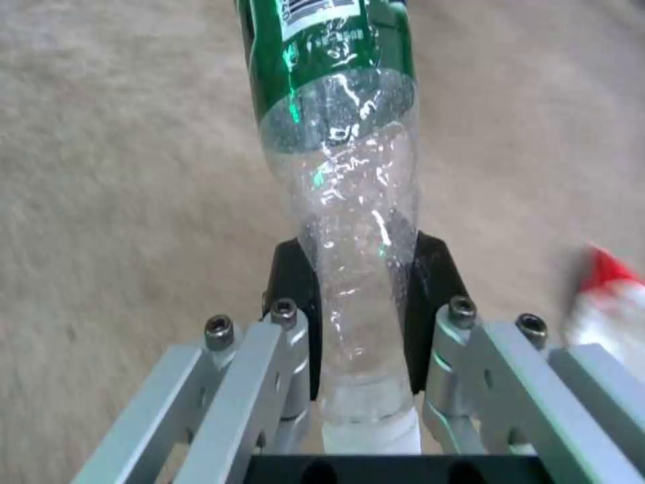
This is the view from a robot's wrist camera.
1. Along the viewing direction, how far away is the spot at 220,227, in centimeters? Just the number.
25.8
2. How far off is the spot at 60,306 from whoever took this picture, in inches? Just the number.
8.2
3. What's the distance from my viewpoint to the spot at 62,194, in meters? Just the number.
0.228
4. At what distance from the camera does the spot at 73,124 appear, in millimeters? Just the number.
244
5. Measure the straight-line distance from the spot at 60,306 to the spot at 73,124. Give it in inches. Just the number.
4.2
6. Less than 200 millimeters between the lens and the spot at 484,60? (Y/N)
N
